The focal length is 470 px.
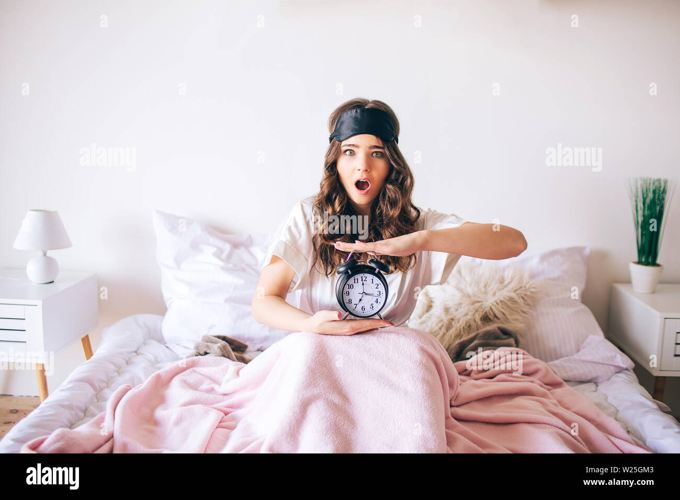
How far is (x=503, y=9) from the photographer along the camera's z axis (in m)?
1.98

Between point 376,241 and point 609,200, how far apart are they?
134 centimetres

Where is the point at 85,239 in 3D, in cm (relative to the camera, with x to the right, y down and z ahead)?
(-121, -5, 223)

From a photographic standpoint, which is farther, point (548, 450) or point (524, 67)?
point (524, 67)

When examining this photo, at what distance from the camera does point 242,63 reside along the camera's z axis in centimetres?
208

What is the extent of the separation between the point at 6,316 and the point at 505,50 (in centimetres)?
230

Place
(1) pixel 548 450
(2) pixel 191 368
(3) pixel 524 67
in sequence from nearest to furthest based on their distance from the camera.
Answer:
(1) pixel 548 450 → (2) pixel 191 368 → (3) pixel 524 67

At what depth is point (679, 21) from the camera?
1.96 metres

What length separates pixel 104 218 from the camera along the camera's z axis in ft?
7.25

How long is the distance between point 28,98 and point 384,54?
162cm

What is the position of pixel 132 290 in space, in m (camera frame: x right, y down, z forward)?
(-0.99, 0.19, 2.26)

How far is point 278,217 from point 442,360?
1157mm

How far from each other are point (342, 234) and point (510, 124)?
43.2 inches

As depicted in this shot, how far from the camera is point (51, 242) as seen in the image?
1916mm

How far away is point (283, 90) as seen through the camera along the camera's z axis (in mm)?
2082

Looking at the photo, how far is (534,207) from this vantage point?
2.10m

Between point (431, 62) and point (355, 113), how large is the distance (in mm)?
856

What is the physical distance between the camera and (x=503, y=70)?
202 centimetres

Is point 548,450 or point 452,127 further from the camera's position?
point 452,127

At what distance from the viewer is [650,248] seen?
6.45ft

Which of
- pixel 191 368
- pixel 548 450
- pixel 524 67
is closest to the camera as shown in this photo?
pixel 548 450

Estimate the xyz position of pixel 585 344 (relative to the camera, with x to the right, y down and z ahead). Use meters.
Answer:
(0.94, 0.36, 1.80)
